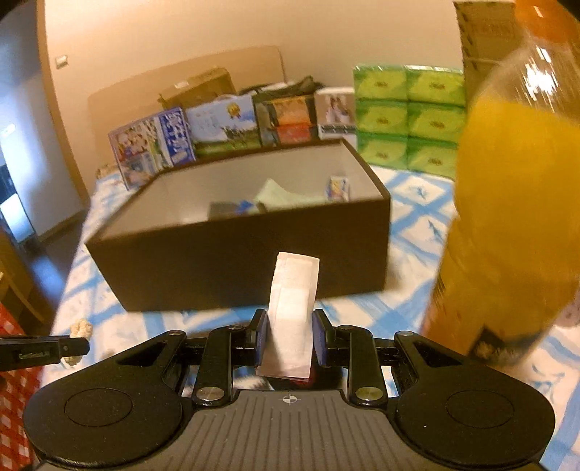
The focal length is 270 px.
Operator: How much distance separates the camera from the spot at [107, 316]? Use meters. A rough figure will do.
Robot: 0.32 meters
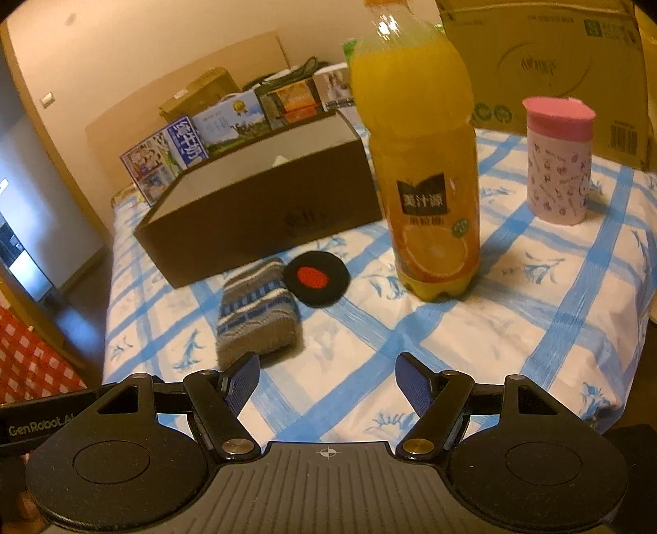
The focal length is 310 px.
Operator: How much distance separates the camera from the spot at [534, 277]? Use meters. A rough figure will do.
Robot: 0.25 meters
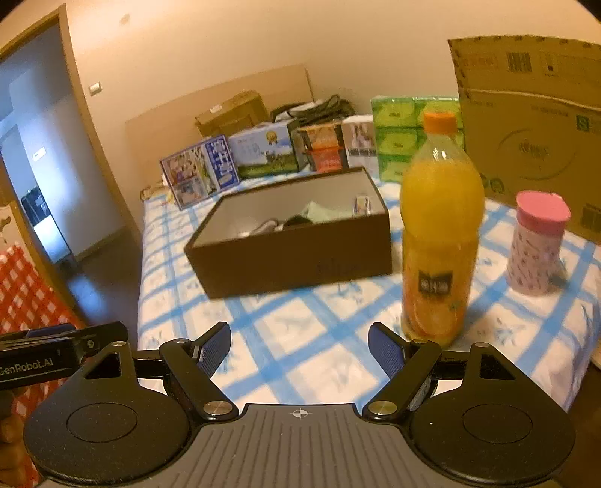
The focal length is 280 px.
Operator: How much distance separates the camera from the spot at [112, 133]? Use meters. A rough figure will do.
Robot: 1.40 meters
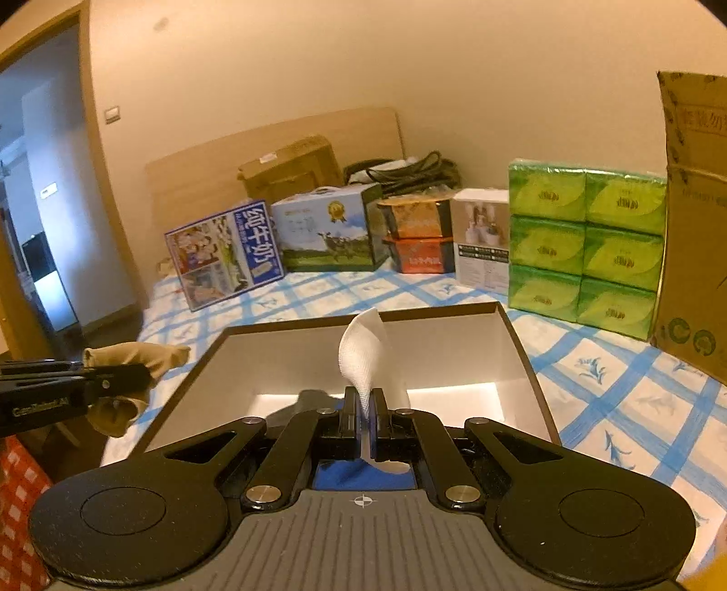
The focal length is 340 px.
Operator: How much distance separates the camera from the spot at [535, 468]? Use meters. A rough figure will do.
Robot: 0.07 meters
